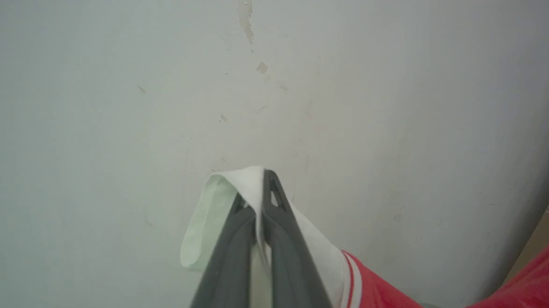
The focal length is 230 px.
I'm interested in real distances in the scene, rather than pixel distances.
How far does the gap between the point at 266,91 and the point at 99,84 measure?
24.1 cm

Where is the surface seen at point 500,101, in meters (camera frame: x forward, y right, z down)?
(0.523, 0.525, -0.121)

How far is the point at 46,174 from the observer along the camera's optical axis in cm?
32.2

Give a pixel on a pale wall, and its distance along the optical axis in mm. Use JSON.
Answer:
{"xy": [156, 75], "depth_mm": 324}

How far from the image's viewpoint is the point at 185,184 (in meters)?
0.38

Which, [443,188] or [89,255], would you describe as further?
[443,188]

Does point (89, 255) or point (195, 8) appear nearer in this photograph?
point (195, 8)

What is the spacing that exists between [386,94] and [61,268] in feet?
2.16

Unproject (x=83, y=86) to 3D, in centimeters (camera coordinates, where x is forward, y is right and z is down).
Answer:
(30.0, -26.4, -9.3)

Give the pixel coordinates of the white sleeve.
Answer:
(213, 215)

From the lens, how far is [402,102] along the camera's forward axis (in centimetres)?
45.6

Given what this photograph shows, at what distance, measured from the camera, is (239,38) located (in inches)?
13.63

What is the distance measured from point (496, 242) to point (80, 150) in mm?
1062

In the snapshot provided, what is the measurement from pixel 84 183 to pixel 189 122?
185 millimetres

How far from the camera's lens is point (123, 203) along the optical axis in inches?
14.42

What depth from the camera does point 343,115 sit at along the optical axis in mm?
429

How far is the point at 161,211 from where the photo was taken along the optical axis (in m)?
0.39

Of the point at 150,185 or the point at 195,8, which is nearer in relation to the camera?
the point at 195,8

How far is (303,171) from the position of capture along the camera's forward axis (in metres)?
0.43
